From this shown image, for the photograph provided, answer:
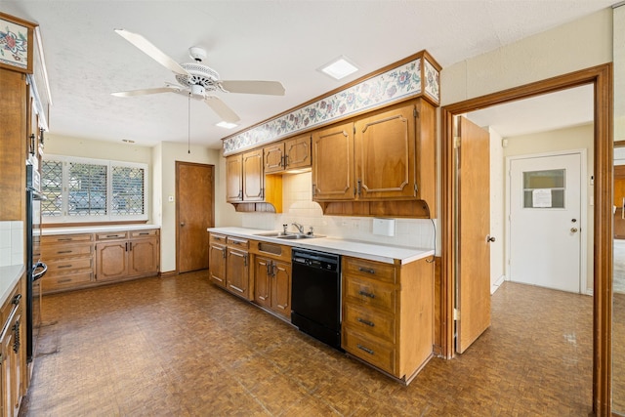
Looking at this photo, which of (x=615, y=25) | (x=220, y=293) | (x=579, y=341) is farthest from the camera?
(x=220, y=293)

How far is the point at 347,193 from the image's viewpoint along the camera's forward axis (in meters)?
2.77

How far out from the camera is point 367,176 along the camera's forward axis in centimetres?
258

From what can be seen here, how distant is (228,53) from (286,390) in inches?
101

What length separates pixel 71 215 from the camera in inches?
181

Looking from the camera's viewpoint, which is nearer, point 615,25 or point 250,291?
point 615,25

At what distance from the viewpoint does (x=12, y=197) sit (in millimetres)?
1720

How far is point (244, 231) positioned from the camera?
13.4 ft

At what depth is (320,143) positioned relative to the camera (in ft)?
9.90

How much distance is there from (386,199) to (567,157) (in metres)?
3.50

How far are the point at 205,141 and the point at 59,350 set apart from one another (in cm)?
368

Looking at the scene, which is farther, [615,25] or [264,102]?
[264,102]

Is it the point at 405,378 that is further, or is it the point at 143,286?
the point at 143,286

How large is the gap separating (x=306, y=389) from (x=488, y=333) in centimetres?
204

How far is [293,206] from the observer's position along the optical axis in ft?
13.0

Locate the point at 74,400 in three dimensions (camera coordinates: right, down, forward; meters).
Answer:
(-1.60, 1.29, 1.83)

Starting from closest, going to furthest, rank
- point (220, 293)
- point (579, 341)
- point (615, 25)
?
point (615, 25)
point (579, 341)
point (220, 293)

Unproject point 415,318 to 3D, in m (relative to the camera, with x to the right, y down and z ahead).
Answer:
(0.82, 0.87, 2.15)

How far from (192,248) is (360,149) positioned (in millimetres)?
4236

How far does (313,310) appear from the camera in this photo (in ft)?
8.59

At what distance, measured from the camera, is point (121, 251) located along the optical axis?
4652 millimetres

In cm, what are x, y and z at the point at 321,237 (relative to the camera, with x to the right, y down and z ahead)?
(12, 36, 338)

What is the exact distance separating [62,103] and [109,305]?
2553 mm
